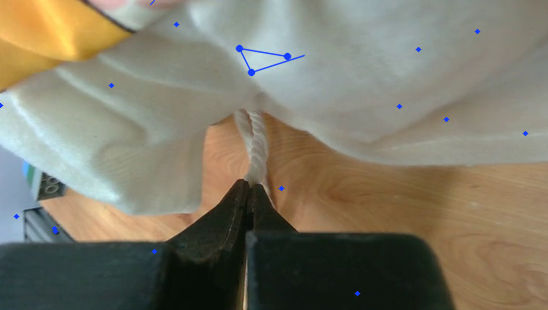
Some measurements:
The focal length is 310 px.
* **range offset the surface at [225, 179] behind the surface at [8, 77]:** 15.1 cm
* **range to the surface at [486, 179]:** 11.9 cm
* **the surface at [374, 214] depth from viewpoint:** 14.6 cm
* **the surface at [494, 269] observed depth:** 12.0 cm
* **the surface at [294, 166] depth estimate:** 17.0 cm
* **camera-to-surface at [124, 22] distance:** 4.1 cm
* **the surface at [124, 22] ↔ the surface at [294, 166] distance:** 13.5 cm
